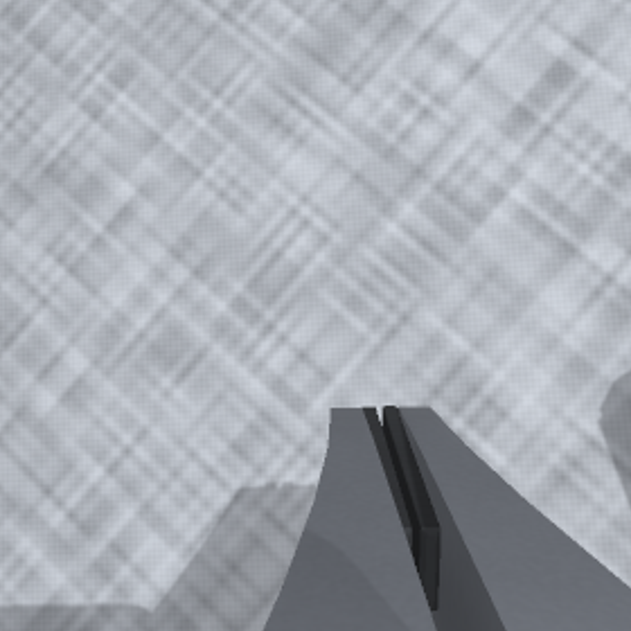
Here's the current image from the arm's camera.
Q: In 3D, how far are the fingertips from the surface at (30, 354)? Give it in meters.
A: 0.078 metres
